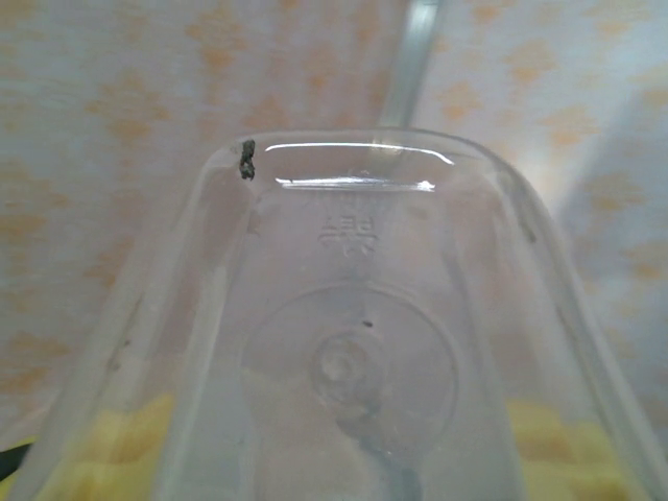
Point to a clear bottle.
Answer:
(354, 355)

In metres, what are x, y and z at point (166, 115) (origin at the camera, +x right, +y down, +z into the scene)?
(-0.123, -0.103, 0.309)

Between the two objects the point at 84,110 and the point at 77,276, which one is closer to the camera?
the point at 84,110

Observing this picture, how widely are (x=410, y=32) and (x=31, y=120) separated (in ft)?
1.56

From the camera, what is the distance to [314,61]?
0.42 m

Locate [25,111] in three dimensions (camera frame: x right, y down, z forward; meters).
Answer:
(-0.175, -0.081, 0.234)

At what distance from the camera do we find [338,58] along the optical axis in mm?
456

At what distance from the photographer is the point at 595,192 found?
495 millimetres

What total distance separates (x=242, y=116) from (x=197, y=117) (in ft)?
0.17

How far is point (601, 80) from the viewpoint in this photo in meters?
0.47

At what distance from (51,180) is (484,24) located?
0.52 metres

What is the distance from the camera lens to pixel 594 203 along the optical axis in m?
0.50

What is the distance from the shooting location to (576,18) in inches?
18.55

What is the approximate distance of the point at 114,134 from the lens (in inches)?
11.08

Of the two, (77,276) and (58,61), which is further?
(77,276)

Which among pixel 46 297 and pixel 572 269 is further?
pixel 572 269

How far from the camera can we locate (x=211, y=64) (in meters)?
0.33

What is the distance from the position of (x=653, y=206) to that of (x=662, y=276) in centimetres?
8.3
